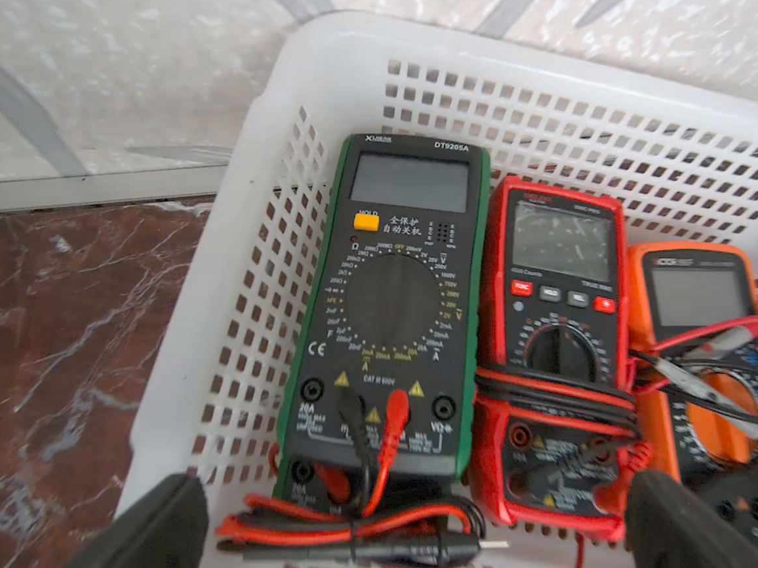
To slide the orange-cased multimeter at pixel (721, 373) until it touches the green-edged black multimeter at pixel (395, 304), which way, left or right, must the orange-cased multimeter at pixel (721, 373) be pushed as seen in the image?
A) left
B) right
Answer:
A
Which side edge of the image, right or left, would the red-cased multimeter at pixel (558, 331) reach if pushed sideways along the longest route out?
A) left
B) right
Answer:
A
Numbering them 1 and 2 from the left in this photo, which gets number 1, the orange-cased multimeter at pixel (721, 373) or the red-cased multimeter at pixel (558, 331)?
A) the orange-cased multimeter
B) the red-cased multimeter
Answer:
B
